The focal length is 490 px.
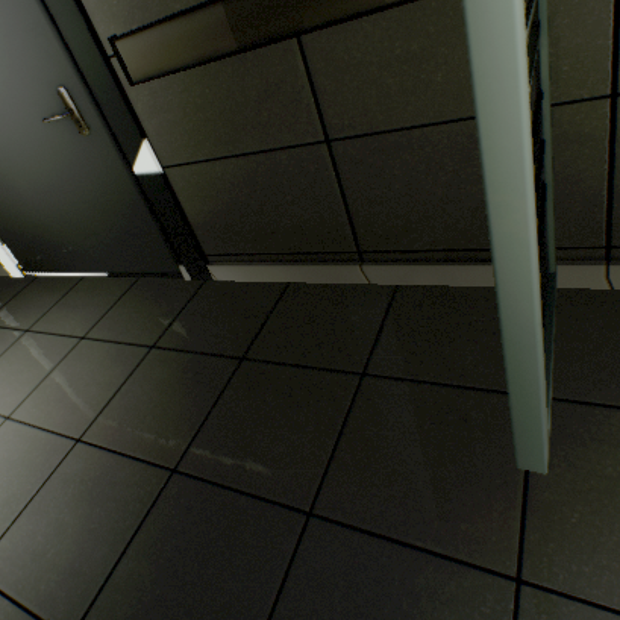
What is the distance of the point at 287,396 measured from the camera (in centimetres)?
173

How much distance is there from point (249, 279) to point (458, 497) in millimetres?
1358

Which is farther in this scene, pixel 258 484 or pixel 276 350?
pixel 276 350

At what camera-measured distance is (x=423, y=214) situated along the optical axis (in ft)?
5.81

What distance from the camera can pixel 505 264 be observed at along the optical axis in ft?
3.06

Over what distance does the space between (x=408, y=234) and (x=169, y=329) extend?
1.16 meters

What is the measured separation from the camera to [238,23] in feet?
4.77

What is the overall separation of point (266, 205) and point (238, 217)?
17 cm

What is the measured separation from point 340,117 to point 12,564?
70.5 inches

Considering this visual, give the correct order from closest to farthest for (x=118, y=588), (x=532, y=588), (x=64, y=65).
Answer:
1. (x=532, y=588)
2. (x=118, y=588)
3. (x=64, y=65)

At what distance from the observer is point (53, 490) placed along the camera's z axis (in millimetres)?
1687

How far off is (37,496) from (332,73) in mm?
1773

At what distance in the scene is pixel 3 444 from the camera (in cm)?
194

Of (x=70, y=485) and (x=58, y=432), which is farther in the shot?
(x=58, y=432)

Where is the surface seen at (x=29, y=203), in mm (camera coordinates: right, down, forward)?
(-1638, -620, 2608)

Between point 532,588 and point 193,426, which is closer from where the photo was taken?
point 532,588

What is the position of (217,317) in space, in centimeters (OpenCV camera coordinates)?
(-43, 3, 219)

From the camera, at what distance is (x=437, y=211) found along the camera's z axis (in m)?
1.74

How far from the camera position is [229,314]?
2.19 m

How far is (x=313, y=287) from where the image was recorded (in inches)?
85.2

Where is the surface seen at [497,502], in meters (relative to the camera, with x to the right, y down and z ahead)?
(0.45, 0.46, 1.30)

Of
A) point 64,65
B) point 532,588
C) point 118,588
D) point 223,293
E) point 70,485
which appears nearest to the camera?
point 532,588

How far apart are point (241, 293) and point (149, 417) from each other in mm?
727
